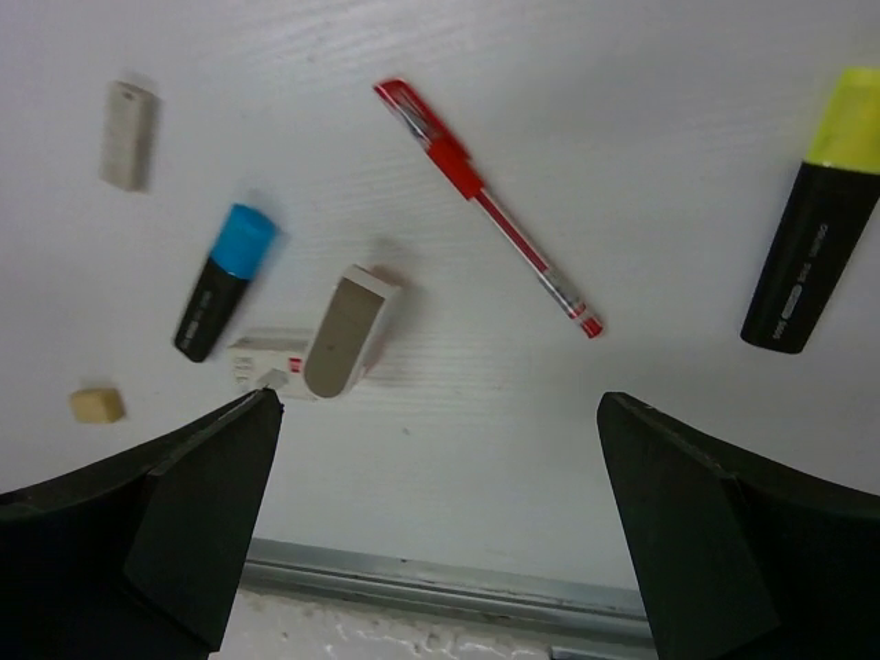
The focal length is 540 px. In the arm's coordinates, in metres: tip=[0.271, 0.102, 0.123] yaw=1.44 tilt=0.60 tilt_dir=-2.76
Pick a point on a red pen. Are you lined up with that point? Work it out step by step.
Red pen: pixel (444, 150)
Spot straight below the gripper: (520, 292)
Gap right in the picture ≈ -0.034 m
Gap up in the picture ≈ 0.063 m
Picture right, in the arm's axes = (cos(yaw), sin(yaw)) = (cos(1.44), sin(1.44)) = (0.130, 0.991)
Picture up, in the arm's axes = (-sin(yaw), cos(yaw)) = (-0.991, 0.130)
Move = gap right · picture right + gap up · picture up = -0.034 · (0.130, 0.991) + 0.063 · (-0.991, 0.130) = (-0.067, -0.026) m
New position = tip + move = (0.271, 0.102) + (-0.067, -0.026) = (0.204, 0.076) m
Length of the move = √((-0.067)² + (-0.026)²) = 0.072 m
Lined up (within 0.02 m)? 0.072 ≥ 0.02, so no
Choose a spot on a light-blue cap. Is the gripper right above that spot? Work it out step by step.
Light-blue cap: pixel (245, 237)
Spot straight below the gripper: (520, 292)
Gap right in the picture ≈ -0.138 m
Gap up in the picture ≈ 0.022 m
Picture right, in the arm's axes = (cos(yaw), sin(yaw)) = (cos(1.44), sin(1.44)) = (0.130, 0.991)
Picture up, in the arm's axes = (-sin(yaw), cos(yaw)) = (-0.991, 0.130)
Move = gap right · picture right + gap up · picture up = -0.138 · (0.130, 0.991) + 0.022 · (-0.991, 0.130) = (-0.040, -0.134) m
New position = tip + move = (0.271, 0.102) + (-0.040, -0.134) = (0.231, -0.032) m
Length of the move = √((-0.040)² + (-0.134)²) = 0.140 m
Lined up (within 0.02 m)? 0.140 ≥ 0.02, so no
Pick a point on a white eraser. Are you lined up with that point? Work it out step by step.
White eraser: pixel (129, 117)
Spot straight below the gripper: (520, 292)
Gap right in the picture ≈ -0.203 m
Gap up in the picture ≈ 0.081 m
Picture right, in the arm's axes = (cos(yaw), sin(yaw)) = (cos(1.44), sin(1.44)) = (0.130, 0.991)
Picture up, in the arm's axes = (-sin(yaw), cos(yaw)) = (-0.991, 0.130)
Move = gap right · picture right + gap up · picture up = -0.203 · (0.130, 0.991) + 0.081 · (-0.991, 0.130) = (-0.107, -0.191) m
New position = tip + move = (0.271, 0.102) + (-0.107, -0.191) = (0.164, -0.089) m
Length of the move = √((-0.107)² + (-0.191)²) = 0.219 m
Lined up (within 0.02 m)? 0.219 ≥ 0.02, so no
